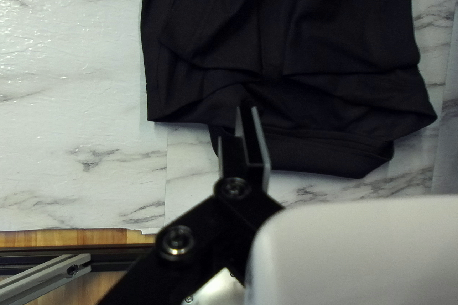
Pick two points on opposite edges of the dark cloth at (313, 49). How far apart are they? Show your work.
Real size ≈ 27.7 cm
Opposite edges: (143, 49), (417, 49)
Apparent size = 417 - 143 = 274 px
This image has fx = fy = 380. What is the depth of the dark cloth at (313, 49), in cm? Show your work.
Distance = focal length * real size / apparent size = 380 * 27.7 / 274 = 38.4 cm
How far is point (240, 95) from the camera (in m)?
0.36
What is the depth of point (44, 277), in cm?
33.8
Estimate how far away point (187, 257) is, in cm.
9.2
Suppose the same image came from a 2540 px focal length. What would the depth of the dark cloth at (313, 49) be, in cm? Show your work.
Distance = focal length * real size / apparent size = 2540 * 27.7 / 274 = 256.8 cm
